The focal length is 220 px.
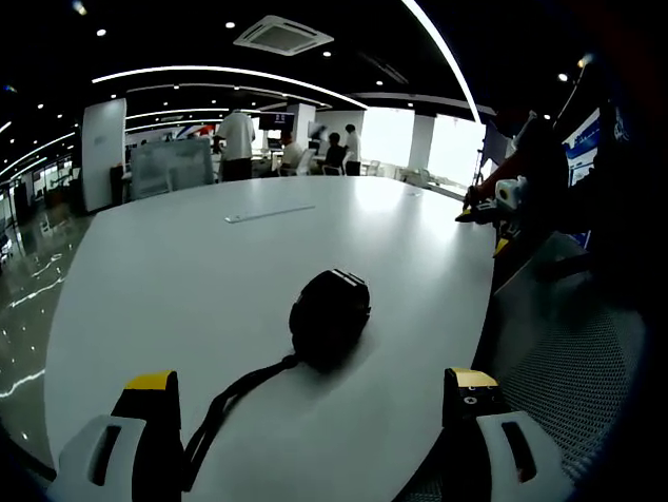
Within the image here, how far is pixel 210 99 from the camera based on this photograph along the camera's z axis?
4853 millimetres

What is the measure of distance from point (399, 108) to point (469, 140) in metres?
2.404

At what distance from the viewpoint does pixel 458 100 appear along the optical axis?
13.326ft

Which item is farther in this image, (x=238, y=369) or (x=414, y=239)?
(x=414, y=239)

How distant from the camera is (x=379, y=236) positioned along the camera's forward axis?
1.736ft

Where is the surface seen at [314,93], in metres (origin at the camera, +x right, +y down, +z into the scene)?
(-0.541, -4.915, 5.678)

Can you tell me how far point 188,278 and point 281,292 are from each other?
0.156 metres

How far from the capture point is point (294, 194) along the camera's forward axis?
79.2 centimetres

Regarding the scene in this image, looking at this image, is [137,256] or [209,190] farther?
[209,190]

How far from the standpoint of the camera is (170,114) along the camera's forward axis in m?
4.517

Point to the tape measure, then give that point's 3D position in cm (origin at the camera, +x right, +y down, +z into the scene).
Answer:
(331, 314), at (-0.2, 5.9, 20.1)

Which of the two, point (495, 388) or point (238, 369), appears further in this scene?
point (238, 369)

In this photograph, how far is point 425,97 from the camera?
4.768m

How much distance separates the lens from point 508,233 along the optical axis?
373mm

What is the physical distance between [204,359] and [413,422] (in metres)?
0.219

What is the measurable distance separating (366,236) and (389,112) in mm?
7224

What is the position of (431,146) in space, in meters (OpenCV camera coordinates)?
(2.876, -3.096, 5.607)

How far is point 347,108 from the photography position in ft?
21.285
